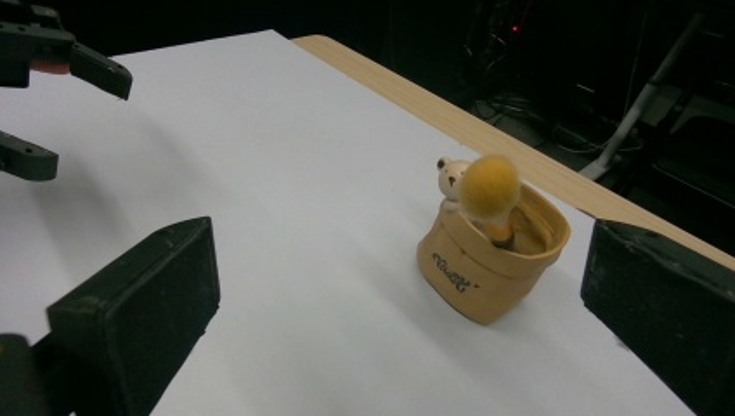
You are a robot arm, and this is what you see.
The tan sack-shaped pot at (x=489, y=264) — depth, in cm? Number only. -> 22.1
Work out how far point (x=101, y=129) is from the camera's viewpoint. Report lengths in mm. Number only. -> 383
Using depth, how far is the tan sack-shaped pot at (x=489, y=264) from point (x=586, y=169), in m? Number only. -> 1.557
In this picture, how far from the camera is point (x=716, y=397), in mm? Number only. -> 59
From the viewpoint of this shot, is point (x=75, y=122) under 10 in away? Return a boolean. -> false
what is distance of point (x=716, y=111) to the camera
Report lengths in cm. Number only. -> 120.7
